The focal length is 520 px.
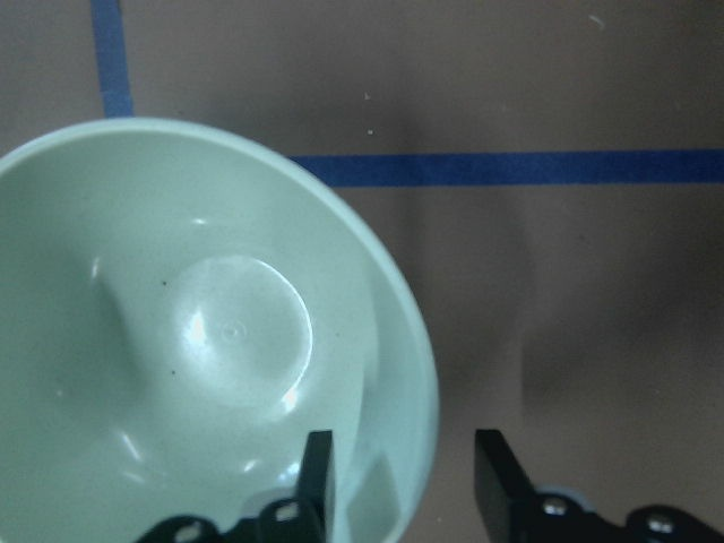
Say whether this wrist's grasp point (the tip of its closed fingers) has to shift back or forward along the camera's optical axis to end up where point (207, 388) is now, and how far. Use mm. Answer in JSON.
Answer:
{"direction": "forward", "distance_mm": 22}

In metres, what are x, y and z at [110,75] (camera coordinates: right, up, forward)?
(-0.083, 0.062, 0.167)

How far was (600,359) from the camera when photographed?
0.562 ft

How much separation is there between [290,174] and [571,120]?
92mm

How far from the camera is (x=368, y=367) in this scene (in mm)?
155

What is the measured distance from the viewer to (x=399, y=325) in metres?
0.125

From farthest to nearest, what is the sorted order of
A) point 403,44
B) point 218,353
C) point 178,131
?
1. point 218,353
2. point 403,44
3. point 178,131

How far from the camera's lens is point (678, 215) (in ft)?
0.524

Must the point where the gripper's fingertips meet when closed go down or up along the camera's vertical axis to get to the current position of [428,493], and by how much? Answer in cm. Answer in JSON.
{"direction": "down", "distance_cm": 2.1}

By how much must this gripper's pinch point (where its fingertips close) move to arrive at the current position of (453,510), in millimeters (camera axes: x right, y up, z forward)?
(19, -27, 28)

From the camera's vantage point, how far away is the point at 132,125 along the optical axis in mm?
116

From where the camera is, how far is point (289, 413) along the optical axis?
178 mm

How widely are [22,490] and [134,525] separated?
0.111 ft

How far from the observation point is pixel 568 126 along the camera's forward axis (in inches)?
6.19

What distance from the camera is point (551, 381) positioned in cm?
17.4

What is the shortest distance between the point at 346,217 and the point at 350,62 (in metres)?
0.068

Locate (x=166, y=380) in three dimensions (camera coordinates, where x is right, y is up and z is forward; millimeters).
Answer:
(-71, -39, 183)

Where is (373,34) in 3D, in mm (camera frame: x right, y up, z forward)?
(2, 70, 157)

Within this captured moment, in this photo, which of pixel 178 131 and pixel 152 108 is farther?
pixel 152 108

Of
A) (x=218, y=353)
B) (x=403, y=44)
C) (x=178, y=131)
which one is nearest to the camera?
(x=178, y=131)

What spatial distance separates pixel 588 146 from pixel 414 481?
109 mm

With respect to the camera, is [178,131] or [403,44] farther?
[403,44]

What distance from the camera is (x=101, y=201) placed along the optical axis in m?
0.148

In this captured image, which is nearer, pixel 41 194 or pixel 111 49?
pixel 41 194

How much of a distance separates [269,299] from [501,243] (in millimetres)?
77

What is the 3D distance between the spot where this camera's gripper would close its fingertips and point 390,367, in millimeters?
39

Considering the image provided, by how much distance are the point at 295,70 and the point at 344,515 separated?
13.3 centimetres
